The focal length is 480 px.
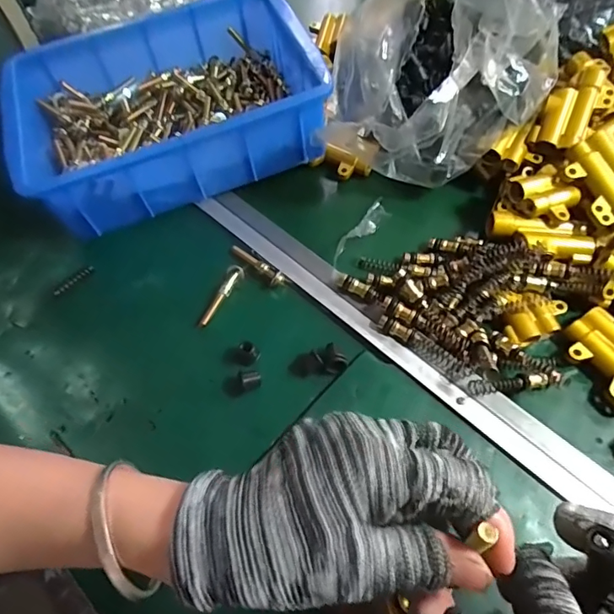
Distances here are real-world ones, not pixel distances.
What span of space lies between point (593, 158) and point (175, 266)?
15.63 inches

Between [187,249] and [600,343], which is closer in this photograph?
[600,343]

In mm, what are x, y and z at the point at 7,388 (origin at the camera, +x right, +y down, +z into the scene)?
(-254, 69, 401)

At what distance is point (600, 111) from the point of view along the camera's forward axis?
0.456 m

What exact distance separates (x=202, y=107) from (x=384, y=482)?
477 millimetres

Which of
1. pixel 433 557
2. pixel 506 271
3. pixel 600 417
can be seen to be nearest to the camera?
pixel 433 557

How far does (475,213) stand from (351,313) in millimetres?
195

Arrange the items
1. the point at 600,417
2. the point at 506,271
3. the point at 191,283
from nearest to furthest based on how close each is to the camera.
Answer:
the point at 600,417 < the point at 506,271 < the point at 191,283

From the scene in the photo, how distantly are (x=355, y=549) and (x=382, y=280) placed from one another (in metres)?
0.298

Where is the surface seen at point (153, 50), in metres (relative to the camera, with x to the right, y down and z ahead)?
(-0.171, -0.285, 0.523)

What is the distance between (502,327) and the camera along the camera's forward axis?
411 millimetres

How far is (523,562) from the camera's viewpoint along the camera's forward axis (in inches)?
6.78

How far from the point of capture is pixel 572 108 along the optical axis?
0.448 m

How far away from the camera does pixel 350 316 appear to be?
1.377ft

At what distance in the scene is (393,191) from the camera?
1.665ft

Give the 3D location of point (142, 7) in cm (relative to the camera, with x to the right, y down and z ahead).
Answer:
(-21.2, -38.8, 60.9)

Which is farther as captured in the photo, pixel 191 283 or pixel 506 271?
pixel 191 283

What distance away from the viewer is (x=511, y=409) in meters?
0.373

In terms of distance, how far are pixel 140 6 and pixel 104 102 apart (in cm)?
18.0

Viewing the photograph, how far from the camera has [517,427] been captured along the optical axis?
36.8 centimetres

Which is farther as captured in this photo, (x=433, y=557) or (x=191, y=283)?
(x=191, y=283)

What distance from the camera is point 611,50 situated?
0.507 metres

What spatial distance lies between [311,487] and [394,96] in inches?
16.17
